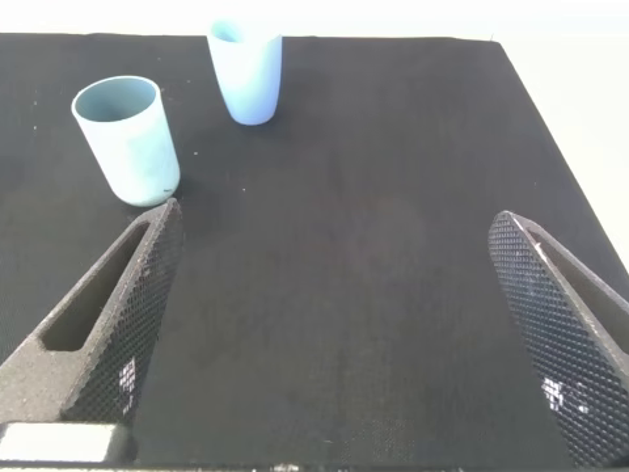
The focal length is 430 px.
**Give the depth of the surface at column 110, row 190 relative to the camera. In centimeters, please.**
42 centimeters.

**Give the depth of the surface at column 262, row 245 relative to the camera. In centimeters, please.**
38 centimeters.

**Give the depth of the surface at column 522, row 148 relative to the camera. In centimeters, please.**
47 centimeters.

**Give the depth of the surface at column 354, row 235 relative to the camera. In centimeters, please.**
39 centimeters.

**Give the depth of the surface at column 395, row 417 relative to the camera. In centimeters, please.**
28 centimeters.

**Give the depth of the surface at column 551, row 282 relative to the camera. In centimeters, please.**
10 centimeters.

